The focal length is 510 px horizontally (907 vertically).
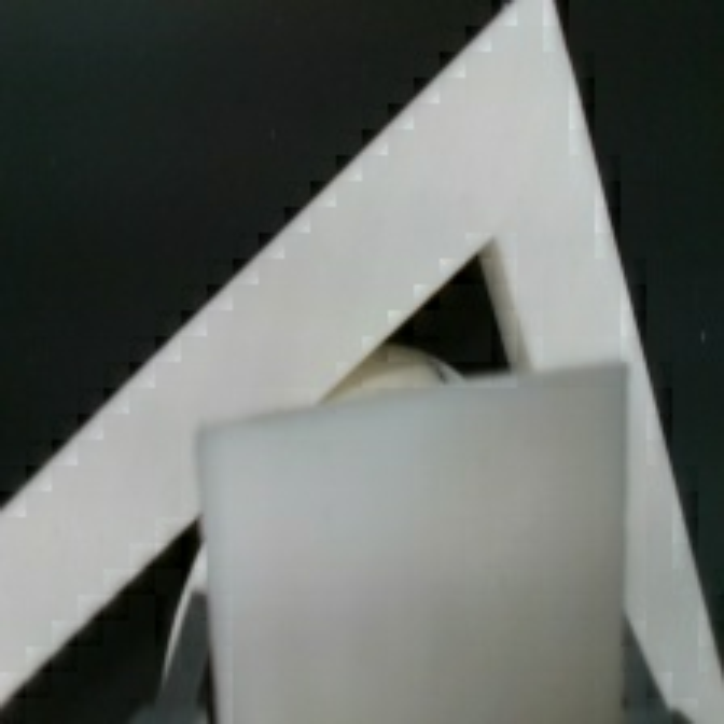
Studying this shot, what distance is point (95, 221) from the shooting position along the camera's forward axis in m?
0.127

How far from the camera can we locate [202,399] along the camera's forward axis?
102 mm

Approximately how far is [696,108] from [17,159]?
16.6 cm

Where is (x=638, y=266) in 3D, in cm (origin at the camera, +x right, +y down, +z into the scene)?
(6.8, -1.3, 12.9)

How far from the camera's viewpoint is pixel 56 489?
0.104 meters

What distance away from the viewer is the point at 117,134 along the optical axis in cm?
12.5

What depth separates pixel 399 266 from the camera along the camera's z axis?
0.099m

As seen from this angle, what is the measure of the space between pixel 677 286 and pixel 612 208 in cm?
2.1

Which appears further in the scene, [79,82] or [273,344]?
[79,82]

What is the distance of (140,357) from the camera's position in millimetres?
132

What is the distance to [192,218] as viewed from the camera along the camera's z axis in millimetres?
127

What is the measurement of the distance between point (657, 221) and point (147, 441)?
12.2 cm

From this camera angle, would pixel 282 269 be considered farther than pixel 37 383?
No

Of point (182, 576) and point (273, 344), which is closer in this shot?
point (273, 344)

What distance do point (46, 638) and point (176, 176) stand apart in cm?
6.5

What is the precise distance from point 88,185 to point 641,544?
136 millimetres

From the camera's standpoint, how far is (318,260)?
0.323 ft

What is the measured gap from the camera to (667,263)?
12.9 centimetres

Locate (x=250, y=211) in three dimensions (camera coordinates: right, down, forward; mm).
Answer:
(-29, -20, 127)

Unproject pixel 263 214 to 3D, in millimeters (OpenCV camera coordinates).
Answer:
(-26, -20, 127)
